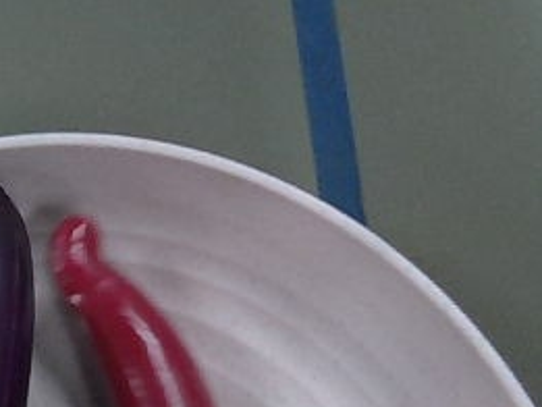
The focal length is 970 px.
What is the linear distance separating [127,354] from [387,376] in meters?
0.06

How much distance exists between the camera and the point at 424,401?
7.81 inches

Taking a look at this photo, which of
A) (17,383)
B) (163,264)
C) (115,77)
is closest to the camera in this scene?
(17,383)

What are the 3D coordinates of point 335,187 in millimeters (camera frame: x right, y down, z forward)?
(15, -3, 226)

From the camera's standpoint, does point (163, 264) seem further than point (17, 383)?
Yes

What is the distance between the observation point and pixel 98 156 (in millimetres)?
206

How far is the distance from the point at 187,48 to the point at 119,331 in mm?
73

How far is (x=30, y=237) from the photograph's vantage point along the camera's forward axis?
215mm

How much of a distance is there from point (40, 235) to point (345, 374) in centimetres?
7.5

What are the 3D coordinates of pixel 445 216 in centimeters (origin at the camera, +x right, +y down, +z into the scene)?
(3.9, 0.3, 22.4)

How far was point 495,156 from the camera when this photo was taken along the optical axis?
227 mm

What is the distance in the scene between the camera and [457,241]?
222 mm

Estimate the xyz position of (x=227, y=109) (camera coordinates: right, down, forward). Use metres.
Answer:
(-0.011, -0.022, 0.233)

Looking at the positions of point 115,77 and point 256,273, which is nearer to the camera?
point 256,273

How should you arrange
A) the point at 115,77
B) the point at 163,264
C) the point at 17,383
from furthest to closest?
the point at 115,77 → the point at 163,264 → the point at 17,383

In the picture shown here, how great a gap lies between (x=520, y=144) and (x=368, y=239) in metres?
0.05

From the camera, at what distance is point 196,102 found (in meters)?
0.23

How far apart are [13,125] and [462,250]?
0.11 meters

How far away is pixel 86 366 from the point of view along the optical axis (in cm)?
21.5

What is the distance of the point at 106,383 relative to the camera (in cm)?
21.2

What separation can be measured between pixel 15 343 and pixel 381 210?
3.44 inches

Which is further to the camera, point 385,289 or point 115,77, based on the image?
point 115,77

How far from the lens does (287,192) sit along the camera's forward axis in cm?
20.1
